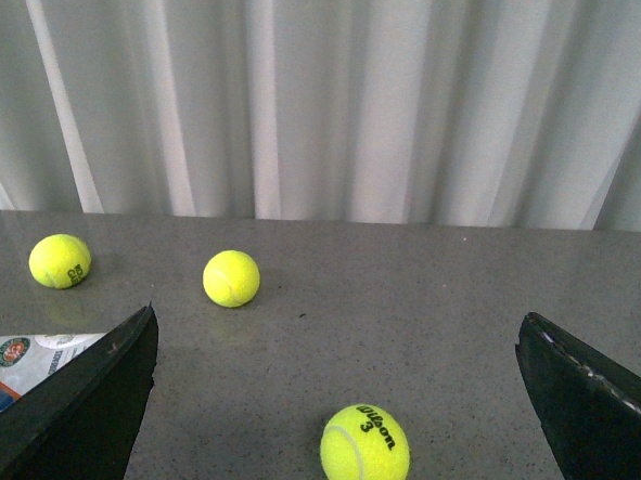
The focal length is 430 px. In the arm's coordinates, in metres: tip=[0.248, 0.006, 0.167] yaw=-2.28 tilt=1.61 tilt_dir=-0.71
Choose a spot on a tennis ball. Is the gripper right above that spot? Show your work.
Tennis ball: at (363, 441)
Where the gripper would land: below the image
Error right in the image ~ 0.035 m
Error up in the image ~ 0.126 m
Image right, in the arm's axes = (cos(yaw), sin(yaw)) = (cos(-2.28), sin(-2.28)) = (-0.651, -0.759)
Image up, in the arm's axes = (-sin(yaw), cos(yaw)) = (0.759, -0.651)
Move = error right * image right + error up * image up = 0.035 * (-0.651, -0.759) + 0.126 * (0.759, -0.651) = (0.073, -0.109) m
New position = tip + move = (0.248, 0.006) + (0.073, -0.109) = (0.321, -0.103) m
Length of the move = sqrt(0.073**2 + (-0.109)**2) = 0.131 m
Lined up (within 0.02 m)? 0.131 >= 0.02, so no
